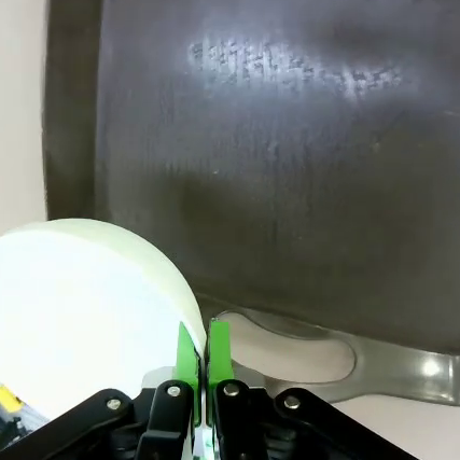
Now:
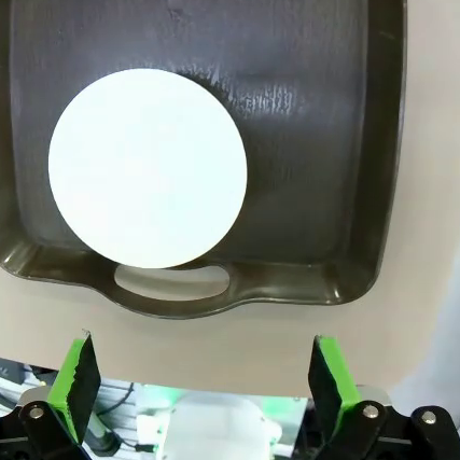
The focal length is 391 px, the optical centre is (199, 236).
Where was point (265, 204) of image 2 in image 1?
[422, 282]
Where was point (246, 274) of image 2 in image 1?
[374, 357]
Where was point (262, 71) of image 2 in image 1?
out of view
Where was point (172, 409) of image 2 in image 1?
hidden
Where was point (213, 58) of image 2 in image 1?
[406, 82]
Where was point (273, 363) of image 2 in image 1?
hidden
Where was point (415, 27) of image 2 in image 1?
out of view
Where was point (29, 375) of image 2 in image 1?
hidden
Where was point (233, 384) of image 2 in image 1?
hidden
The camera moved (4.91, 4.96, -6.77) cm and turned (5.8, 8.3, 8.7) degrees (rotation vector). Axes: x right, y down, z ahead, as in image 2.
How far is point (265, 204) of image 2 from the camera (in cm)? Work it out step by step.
Same point in image 1: (422, 282)
Lens distortion: too large to triangulate
Estimated depth ~ 26.4 cm
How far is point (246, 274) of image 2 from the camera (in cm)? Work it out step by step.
Same point in image 1: (374, 357)
Lens distortion: too large to triangulate
Estimated depth ~ 27.6 cm
